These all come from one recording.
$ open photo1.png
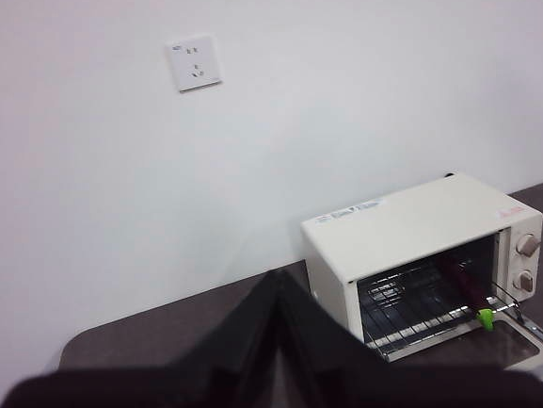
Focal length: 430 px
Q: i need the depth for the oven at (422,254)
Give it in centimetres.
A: Close to 65.6 centimetres.
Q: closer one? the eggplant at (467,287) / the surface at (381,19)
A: The eggplant at (467,287) is closer to the camera.
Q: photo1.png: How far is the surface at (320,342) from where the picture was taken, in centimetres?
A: I'd estimate 8.7 centimetres.
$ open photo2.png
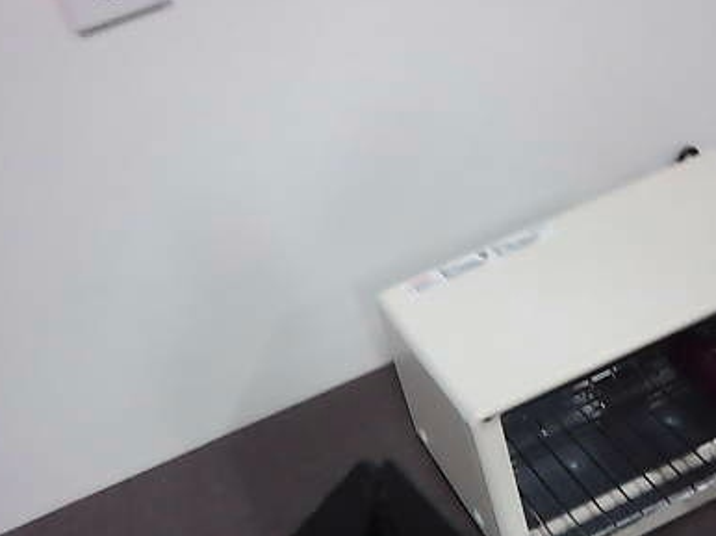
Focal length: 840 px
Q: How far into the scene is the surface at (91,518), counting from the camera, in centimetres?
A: 92.3 centimetres, roughly.
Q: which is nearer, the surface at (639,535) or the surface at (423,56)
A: Pretty sure it's the surface at (639,535).
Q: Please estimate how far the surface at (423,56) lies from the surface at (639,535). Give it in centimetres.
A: About 49.9 centimetres, straight-line.
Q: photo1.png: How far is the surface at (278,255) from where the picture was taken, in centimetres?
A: It's 104.9 centimetres away.
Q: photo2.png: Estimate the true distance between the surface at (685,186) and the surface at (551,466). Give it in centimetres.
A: That's roughly 27.8 centimetres.
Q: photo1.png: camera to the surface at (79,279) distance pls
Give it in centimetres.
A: Close to 92.8 centimetres.
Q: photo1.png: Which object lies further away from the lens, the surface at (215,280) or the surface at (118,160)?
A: The surface at (215,280) is further.
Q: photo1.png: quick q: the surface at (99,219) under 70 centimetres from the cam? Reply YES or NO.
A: NO
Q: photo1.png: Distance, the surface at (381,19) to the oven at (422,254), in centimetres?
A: Around 51.3 centimetres, point to point.
